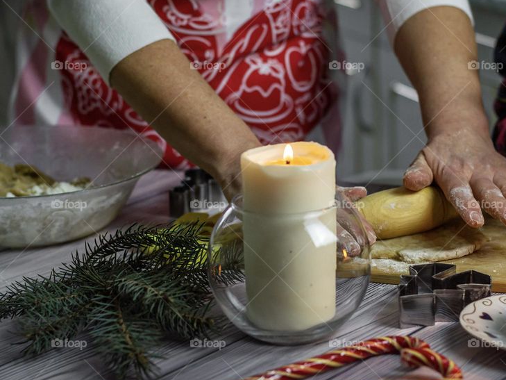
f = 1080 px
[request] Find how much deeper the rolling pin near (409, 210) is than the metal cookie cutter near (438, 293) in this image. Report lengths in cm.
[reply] 17.5
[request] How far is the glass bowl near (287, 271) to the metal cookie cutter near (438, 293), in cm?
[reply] 12.9
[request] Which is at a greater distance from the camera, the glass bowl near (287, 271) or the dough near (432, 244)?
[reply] dough
